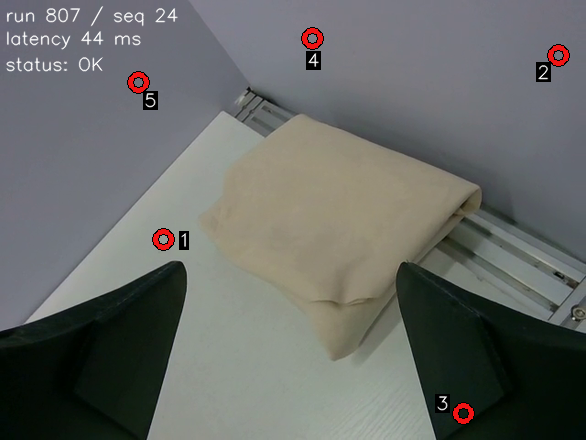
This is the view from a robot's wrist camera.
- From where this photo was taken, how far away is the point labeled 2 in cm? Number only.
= 22.1
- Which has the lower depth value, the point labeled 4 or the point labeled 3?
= point labeled 3
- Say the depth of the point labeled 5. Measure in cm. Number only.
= 62.6
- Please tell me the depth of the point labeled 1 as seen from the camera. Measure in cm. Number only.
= 63.0
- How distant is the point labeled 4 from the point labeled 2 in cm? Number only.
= 26.8
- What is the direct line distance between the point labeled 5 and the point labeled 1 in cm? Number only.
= 27.9
